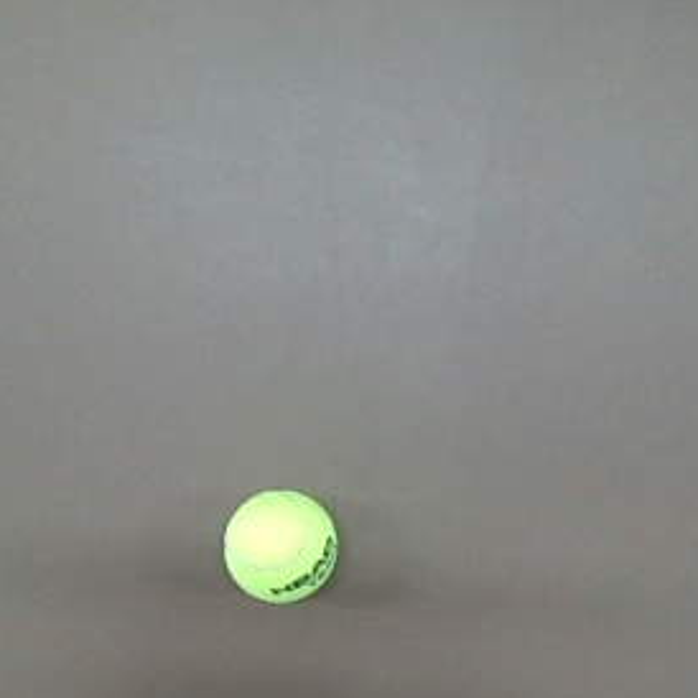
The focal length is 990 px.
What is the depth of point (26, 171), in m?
0.588
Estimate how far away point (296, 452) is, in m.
0.607
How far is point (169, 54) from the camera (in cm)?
57.5
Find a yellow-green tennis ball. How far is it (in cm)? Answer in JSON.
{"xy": [281, 543], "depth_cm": 56.2}
